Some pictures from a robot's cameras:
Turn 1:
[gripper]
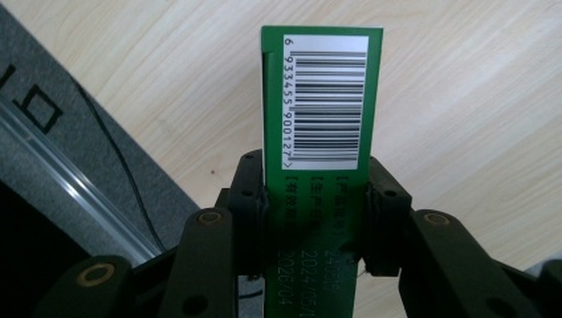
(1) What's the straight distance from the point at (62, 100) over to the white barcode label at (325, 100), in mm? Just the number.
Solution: 1124
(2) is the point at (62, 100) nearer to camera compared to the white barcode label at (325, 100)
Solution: No
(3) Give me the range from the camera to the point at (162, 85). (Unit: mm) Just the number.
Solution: 243
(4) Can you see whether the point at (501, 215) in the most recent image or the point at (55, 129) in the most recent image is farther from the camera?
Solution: point at (55, 129) in the most recent image
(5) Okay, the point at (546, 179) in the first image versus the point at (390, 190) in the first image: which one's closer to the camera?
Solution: point at (390, 190) in the first image
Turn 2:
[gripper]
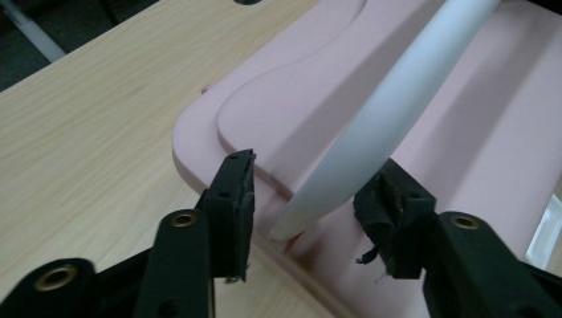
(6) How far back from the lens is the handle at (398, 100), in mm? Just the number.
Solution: 70
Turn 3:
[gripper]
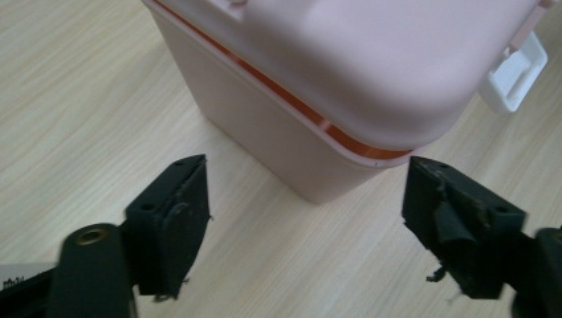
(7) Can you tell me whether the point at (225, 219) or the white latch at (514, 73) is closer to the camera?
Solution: white latch at (514, 73)
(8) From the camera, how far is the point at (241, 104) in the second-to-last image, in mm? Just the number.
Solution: 162
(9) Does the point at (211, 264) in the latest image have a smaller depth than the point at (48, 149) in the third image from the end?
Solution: Yes
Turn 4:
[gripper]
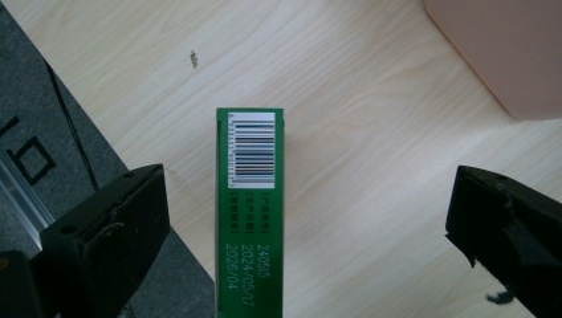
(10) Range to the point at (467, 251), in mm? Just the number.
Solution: 83
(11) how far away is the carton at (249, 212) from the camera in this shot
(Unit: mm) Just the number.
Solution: 118
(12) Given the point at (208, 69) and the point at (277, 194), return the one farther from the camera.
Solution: point at (208, 69)
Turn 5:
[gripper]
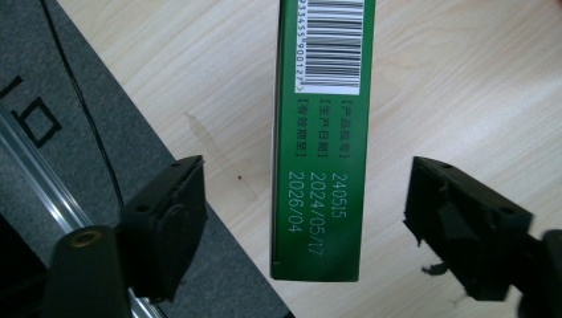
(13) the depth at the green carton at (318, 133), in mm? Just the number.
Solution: 85
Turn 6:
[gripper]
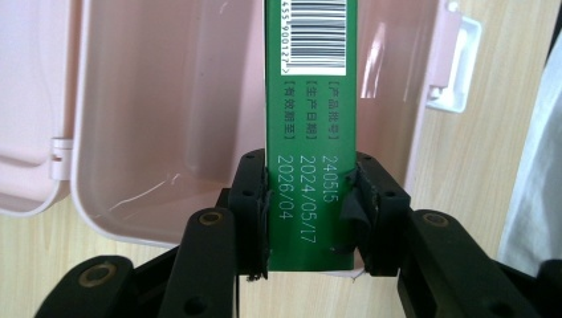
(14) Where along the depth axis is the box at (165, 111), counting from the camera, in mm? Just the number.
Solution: 222
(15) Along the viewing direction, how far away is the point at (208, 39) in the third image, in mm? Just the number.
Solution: 125
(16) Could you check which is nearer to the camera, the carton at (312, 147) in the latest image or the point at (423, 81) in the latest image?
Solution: carton at (312, 147) in the latest image
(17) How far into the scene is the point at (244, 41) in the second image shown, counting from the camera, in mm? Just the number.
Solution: 370
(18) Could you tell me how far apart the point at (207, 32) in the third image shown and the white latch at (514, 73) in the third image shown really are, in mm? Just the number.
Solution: 153
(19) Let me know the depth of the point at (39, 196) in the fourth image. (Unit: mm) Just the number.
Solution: 941
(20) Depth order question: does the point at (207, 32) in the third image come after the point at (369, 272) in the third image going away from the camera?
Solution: No
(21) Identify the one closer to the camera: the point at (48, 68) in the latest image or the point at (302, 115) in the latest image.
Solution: point at (302, 115) in the latest image
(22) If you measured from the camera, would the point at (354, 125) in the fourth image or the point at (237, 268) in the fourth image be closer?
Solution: point at (237, 268) in the fourth image
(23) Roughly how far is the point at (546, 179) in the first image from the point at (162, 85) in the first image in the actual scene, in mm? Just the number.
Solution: 329
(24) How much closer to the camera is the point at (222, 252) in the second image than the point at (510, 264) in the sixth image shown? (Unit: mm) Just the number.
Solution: 225
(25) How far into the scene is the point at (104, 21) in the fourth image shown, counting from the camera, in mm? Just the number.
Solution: 266
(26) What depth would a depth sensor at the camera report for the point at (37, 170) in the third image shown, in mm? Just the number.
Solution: 230
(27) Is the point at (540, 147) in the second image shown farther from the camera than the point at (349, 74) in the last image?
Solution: Yes
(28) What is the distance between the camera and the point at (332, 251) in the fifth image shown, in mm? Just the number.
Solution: 89
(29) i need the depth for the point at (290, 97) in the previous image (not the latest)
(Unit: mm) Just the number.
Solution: 85
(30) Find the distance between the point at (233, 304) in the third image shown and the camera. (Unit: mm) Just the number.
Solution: 208
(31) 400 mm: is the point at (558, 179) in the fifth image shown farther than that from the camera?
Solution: No
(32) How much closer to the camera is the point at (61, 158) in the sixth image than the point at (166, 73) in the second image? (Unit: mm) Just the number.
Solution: 212
